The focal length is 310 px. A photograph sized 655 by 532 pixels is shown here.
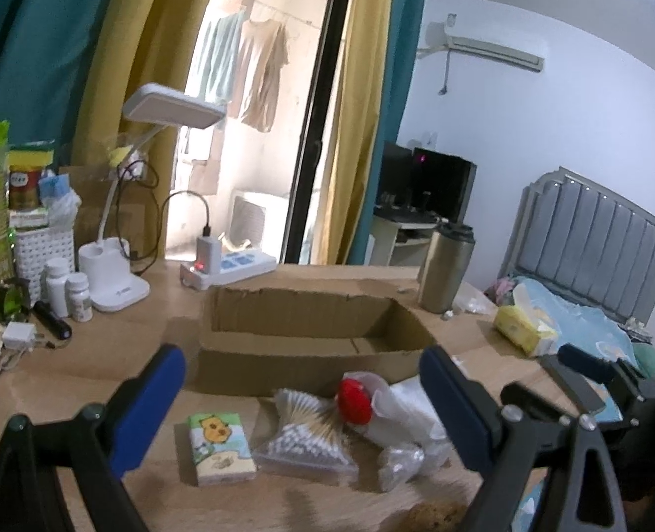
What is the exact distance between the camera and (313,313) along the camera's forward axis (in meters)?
0.402

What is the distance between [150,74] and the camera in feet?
1.507

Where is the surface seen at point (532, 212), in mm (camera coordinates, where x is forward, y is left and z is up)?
(1824, -1496, 383)

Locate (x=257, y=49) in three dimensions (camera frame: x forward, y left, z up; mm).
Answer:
(1502, 400, 1342)

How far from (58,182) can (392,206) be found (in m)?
1.744

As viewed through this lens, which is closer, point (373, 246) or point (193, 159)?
point (373, 246)

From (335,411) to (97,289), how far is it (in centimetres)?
36.6

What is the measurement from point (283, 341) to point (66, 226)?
1.153 feet

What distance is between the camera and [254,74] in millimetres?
1546

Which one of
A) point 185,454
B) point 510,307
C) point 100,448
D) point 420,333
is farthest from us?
point 510,307

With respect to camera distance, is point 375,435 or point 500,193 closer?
point 375,435

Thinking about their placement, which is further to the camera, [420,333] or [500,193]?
[500,193]

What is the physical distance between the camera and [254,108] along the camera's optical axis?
1.601m

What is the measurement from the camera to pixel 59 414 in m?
0.175

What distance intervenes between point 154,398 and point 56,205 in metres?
0.389

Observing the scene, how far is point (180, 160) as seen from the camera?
219.3 cm

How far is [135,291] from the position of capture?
15.37 inches

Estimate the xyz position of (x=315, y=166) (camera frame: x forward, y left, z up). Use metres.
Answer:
(1.376, 0.051, 0.464)

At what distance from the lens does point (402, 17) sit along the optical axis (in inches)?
54.23

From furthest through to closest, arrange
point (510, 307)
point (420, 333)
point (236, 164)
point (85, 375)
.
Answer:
point (236, 164) > point (510, 307) > point (420, 333) > point (85, 375)

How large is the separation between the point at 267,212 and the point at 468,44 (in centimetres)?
219.0

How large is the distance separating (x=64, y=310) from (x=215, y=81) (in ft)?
5.012

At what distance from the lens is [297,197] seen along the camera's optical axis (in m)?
1.418
